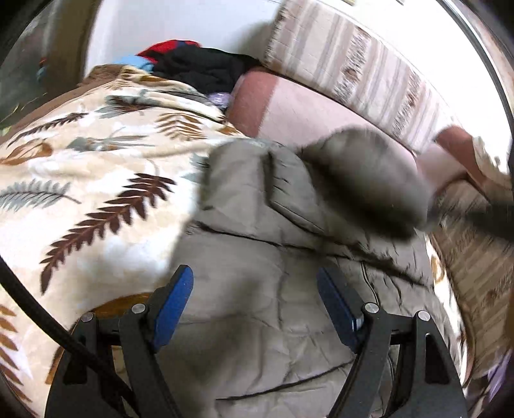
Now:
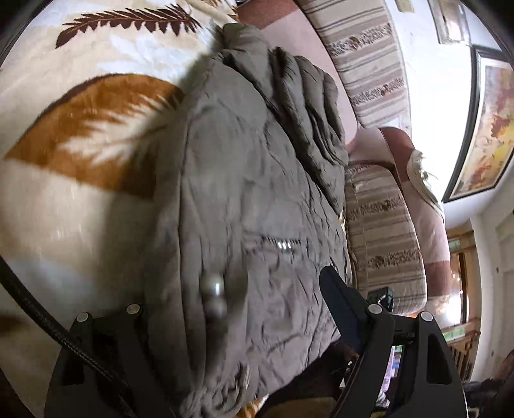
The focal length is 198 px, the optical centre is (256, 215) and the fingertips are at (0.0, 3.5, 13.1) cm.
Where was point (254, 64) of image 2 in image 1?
[230, 215]
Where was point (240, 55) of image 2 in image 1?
[211, 215]
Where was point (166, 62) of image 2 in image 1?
[139, 265]
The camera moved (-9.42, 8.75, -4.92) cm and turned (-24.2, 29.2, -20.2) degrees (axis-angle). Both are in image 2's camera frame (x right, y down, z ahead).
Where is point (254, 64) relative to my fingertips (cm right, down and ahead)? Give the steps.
Match in image 1: (230, 215)
Lens distortion: large, but it mostly cancels out here
Corrected for the turn = (230, 215) rotated by (24.2, -29.2, 20.2) degrees = (119, 78)
Disparity in x = 119 - 254 = -135 px
Pixels from centre = 119 - 256 = -137 px
Depth = (focal length × move right - pixels from centre × move ahead) / disparity = (198 × (-9.42) - (-137) × (-4.92)) / (-135) = (-1865.16 - 674.04) / (-135) = -2539.2 / (-135) = 18.8 cm
Right of the camera ≈ -0.1 cm
Down from the camera ≈ -18.2 cm
Offset = (right, down, depth) - fingertips = (-0.1, -18.2, 18.8) - (0.0, 3.5, 13.1) = (-0.1, -21.7, 5.7) cm
Between the fingers? no
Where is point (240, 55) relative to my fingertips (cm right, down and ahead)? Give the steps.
Match in image 1: (211, 215)
Lens distortion: large, but it mostly cancels out here
Corrected for the turn = (211, 215) rotated by (24.2, -29.2, 20.2) degrees = (85, 62)
Disparity in x = 85 - 240 = -155 px
Pixels from centre = 85 - 256 = -171 px
Depth = (focal length × move right - pixels from centre × move ahead) / disparity = (198 × (-9.42) - (-171) × (-4.92)) / (-155) = (-1865.16 - 841.32) / (-155) = -2706.48 / (-155) = 17.5 cm
Right of the camera ≈ -1.8 cm
Down from the camera ≈ -18.7 cm
Offset = (right, down, depth) - fingertips = (-1.8, -18.7, 17.5) - (0.0, 3.5, 13.1) = (-1.8, -22.2, 4.4) cm
Between the fingers? no
